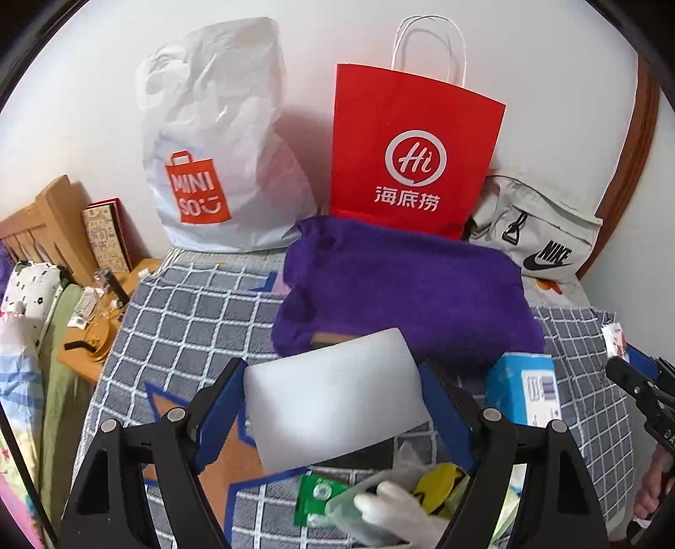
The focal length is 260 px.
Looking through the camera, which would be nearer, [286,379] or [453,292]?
[286,379]

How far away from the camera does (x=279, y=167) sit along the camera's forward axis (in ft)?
0.947

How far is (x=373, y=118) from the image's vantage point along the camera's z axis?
0.269m

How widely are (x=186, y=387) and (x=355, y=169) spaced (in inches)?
13.73

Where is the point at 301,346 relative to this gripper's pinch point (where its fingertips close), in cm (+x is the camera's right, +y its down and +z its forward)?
(-3.1, 1.7, 12.1)

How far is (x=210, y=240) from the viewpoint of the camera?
13.78 inches

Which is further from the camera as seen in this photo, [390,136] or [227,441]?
[390,136]

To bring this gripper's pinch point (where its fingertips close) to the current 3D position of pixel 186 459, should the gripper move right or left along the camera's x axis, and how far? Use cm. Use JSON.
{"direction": "left", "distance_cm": 4.0}

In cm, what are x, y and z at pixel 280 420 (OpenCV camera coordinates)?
(-2.2, 5.2, 9.7)

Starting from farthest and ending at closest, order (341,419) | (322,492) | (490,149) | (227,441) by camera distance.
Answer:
(490,149) > (227,441) > (322,492) > (341,419)

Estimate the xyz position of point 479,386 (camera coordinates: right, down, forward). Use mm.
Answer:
(180, 115, 271)

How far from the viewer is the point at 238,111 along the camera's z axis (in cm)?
20.5

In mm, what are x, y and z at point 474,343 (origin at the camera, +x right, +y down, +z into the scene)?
(186, 66, 301)

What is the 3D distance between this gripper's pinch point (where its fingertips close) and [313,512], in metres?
0.166

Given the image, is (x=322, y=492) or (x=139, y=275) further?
(x=139, y=275)

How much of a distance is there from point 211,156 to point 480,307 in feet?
1.334

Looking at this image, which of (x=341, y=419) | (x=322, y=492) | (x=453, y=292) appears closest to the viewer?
(x=341, y=419)

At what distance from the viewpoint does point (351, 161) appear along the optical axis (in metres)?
0.321

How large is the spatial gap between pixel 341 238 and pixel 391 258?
0.268ft

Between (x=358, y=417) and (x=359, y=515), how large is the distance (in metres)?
0.158

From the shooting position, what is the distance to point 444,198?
1.126ft

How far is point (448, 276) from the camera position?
1.244 feet

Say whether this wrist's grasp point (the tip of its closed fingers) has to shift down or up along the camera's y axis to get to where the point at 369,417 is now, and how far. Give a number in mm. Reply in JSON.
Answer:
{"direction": "down", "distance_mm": 20}

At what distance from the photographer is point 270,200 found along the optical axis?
30.1cm

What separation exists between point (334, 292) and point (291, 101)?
32.3 centimetres

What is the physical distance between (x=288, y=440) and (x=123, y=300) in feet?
2.095

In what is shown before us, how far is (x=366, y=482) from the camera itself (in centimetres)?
18.8
